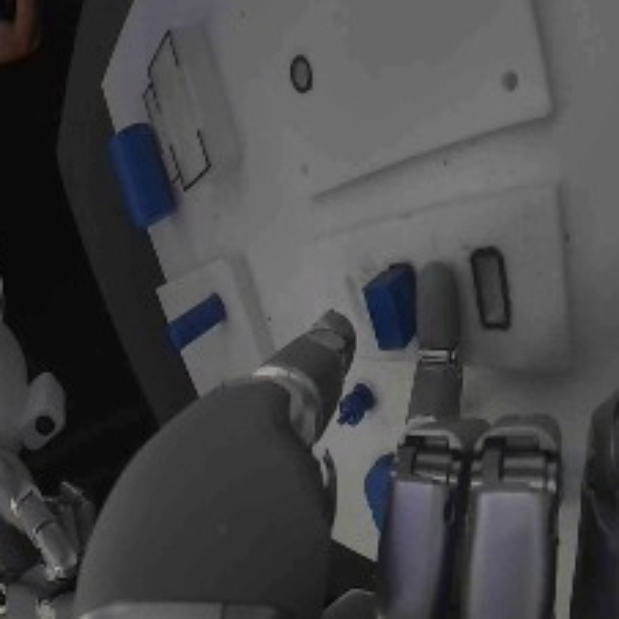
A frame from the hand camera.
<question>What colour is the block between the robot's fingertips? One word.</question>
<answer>Blue</answer>
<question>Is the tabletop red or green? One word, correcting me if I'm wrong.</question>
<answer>White</answer>
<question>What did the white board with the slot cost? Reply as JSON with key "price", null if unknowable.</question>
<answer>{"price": null}</answer>
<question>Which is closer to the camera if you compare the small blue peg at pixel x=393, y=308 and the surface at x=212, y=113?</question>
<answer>small blue peg at pixel x=393, y=308</answer>
